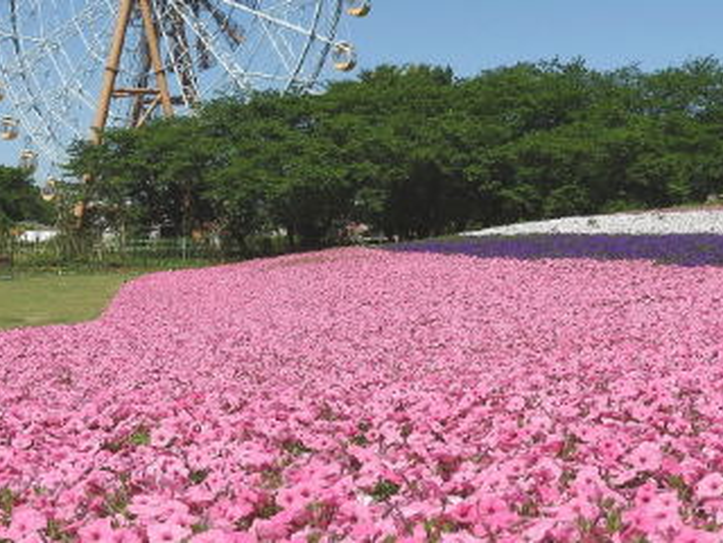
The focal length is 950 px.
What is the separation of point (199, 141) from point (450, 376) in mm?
29497

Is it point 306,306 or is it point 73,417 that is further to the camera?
point 306,306

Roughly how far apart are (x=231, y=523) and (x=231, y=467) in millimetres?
660

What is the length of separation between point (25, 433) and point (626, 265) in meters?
13.1

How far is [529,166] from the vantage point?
1480 inches

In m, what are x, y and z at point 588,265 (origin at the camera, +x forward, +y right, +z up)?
(16.52, 3.83, 0.10)

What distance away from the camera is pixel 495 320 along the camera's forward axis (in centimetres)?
1061

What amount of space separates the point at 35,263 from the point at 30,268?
4.39ft

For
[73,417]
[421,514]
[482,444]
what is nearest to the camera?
[421,514]

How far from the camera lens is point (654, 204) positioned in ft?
133

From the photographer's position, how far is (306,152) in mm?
33007

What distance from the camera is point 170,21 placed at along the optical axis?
39.2 meters

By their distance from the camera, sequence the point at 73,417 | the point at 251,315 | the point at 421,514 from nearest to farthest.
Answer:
1. the point at 421,514
2. the point at 73,417
3. the point at 251,315

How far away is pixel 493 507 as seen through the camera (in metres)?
3.21

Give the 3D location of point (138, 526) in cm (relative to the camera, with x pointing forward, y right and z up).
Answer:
(315, -75, -85)

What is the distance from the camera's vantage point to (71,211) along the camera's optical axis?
1501 inches

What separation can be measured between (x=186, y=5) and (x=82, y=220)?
31.6 ft

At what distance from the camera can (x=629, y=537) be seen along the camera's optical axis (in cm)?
300

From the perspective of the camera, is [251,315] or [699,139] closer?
[251,315]

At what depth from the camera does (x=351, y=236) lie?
152ft

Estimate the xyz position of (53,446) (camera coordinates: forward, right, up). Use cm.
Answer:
(442, -146, -83)

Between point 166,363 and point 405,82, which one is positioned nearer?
point 166,363

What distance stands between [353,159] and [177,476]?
30.9 m
